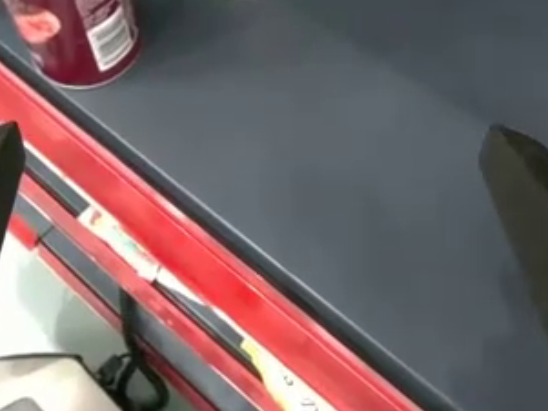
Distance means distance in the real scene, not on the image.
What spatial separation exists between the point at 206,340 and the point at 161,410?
1.564 ft

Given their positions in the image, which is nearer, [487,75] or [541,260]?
[541,260]

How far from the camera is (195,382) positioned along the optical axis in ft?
3.458

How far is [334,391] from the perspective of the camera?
0.286m

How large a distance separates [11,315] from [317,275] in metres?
1.059

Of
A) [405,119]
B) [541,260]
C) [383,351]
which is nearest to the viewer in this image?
[541,260]

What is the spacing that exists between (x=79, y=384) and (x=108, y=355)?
0.600 ft

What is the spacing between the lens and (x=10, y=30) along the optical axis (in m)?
0.339

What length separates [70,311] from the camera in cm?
116.2

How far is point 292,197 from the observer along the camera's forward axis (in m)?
0.297

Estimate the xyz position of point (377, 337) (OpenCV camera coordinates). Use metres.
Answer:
(0.044, 0.057, 0.271)

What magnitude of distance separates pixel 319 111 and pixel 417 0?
0.099 meters

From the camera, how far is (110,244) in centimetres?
71.1

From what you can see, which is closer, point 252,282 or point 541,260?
point 541,260

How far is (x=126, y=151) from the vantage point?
0.307 metres

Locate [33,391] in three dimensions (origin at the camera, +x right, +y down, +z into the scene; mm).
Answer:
(-386, 300, 940)

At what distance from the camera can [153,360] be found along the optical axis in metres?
1.083

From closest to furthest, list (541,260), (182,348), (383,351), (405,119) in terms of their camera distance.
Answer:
1. (541,260)
2. (383,351)
3. (405,119)
4. (182,348)

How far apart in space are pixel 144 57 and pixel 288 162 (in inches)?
4.17

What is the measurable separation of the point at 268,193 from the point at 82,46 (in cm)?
11.8

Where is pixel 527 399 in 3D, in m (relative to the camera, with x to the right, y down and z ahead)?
(0.102, 0.079, 0.265)

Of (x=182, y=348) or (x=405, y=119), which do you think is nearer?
(x=405, y=119)

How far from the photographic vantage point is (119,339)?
3.720 feet
